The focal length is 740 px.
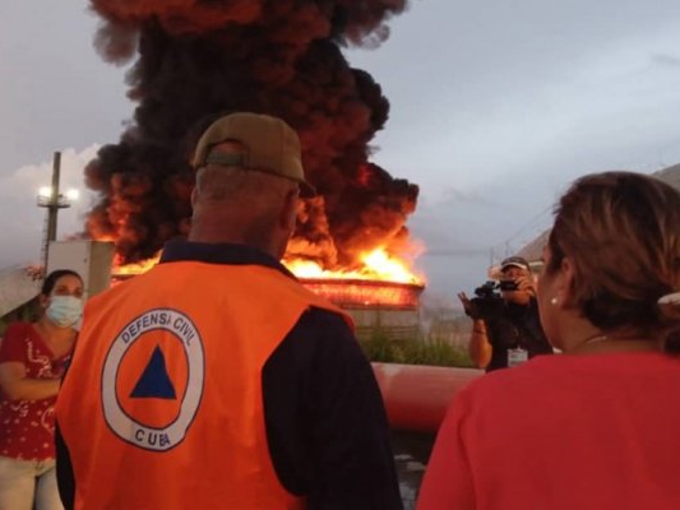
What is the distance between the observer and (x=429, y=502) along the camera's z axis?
55.2 inches

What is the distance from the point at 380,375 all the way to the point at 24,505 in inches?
127

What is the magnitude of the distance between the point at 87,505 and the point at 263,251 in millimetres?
747

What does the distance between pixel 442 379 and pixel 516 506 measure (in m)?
4.58

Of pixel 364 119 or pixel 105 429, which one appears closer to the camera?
pixel 105 429

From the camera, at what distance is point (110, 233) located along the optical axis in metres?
21.5

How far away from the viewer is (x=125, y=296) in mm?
1912

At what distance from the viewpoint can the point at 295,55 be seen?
838 inches

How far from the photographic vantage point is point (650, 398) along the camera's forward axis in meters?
1.30

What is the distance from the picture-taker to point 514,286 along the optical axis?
4.63 meters

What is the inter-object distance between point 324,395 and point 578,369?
559 millimetres

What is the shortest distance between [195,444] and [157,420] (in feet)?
0.40

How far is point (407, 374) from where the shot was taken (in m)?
5.99

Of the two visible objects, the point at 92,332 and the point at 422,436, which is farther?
the point at 422,436

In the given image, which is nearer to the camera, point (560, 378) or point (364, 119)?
point (560, 378)

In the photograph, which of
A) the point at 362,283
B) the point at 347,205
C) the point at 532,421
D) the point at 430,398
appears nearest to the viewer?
the point at 532,421

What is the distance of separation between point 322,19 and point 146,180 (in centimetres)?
681

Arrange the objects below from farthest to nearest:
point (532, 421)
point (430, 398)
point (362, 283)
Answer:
point (362, 283)
point (430, 398)
point (532, 421)

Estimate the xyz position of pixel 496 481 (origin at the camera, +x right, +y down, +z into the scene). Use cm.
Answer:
(28, 41, 133)

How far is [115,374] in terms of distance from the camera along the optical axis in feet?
5.91

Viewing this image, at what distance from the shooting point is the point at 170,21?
2081 cm

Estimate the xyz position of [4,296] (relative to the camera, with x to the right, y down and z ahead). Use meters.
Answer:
(-9.81, 1.21, 21.62)

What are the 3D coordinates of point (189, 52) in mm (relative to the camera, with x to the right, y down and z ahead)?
(-4497, -6040, 22059)
